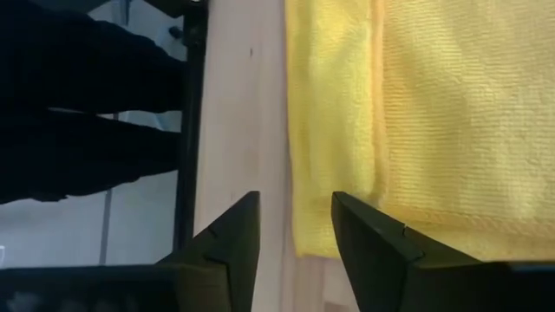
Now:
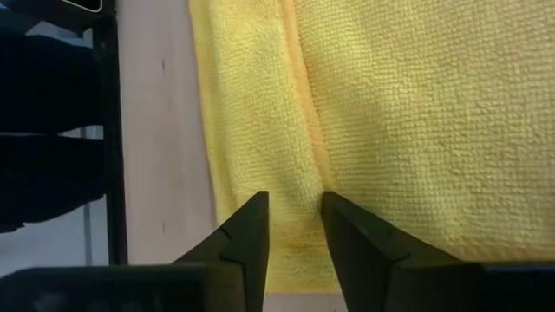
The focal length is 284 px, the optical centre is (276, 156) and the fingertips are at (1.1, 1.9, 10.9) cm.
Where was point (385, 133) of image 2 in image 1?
[468, 124]
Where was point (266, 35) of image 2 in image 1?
[354, 33]
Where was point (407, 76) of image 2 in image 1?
[493, 78]
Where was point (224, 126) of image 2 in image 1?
[308, 109]
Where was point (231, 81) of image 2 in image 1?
[318, 71]
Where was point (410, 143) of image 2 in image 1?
[492, 134]
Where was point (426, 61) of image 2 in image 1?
[513, 67]
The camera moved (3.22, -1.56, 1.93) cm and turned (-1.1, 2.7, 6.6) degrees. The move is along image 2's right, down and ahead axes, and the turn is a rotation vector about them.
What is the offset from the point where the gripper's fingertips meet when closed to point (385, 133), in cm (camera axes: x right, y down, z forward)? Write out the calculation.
Same point in image 1: (468, 124)
Lens distortion: small
With the camera's turn undone = (468, 124) rotated by (1.1, -2.7, -6.6) degrees = (445, 99)
Shift in x = 445 - 385 = 60 px
Pixels from centre = 445 - 276 = 169 px
Depth = (focal length * move right - pixels from centre * move ahead) / shift = (284 * 3.22 - 169 * 1.93) / 60 = (914.48 - 326.17) / 60 = 588.31 / 60 = 9.8 cm
Right of the camera = (x - centre x) * depth / focal length = (385 - 276) * 9.8 / 284 = 3.8 cm
Down from the camera = (y - centre y) * depth / focal length = (133 - 156) * 9.8 / 284 = -0.8 cm
From the fingertips = (right, down, depth) - fingertips = (3.8, -0.8, 9.8) - (1.1, 1.9, 10.9) = (2.7, -2.7, -1.1) cm
Would the fingertips close on that exact spot? no
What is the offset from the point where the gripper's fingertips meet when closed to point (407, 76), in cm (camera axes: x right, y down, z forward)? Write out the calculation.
Same point in image 1: (493, 78)
Lens distortion: small
With the camera's turn undone = (493, 78) rotated by (1.1, -2.7, -6.6) degrees = (464, 52)
Shift in x = 464 - 407 = 57 px
Pixels from centre = 464 - 276 = 188 px
Depth = (focal length * move right - pixels from centre * move ahead) / shift = (284 * 3.22 - 188 * 1.93) / 57 = (914.48 - 362.84) / 57 = 551.64 / 57 = 9.7 cm
Right of the camera = (x - centre x) * depth / focal length = (407 - 276) * 9.7 / 284 = 4.5 cm
Down from the camera = (y - centre y) * depth / focal length = (76 - 156) * 9.7 / 284 = -2.7 cm
From the fingertips = (right, down, depth) - fingertips = (4.5, -2.7, 9.7) - (1.1, 1.9, 10.9) = (3.4, -4.6, -1.2) cm
Would the fingertips close on that exact spot? no
